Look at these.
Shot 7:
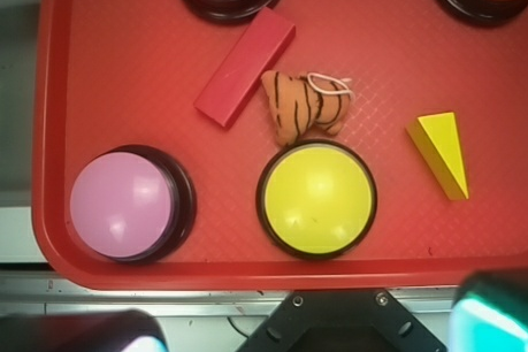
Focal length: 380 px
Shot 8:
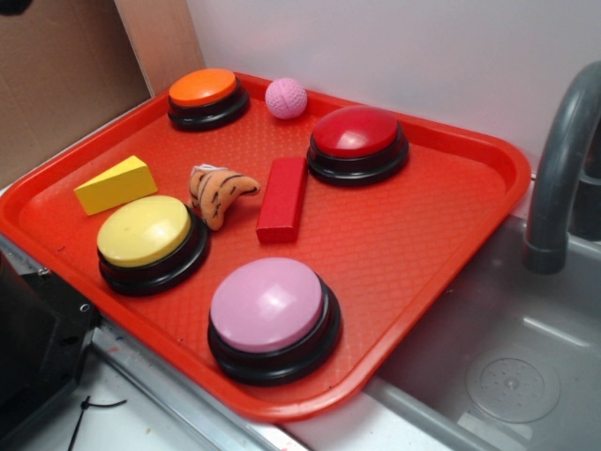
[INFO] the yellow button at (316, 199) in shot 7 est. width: 8 cm.
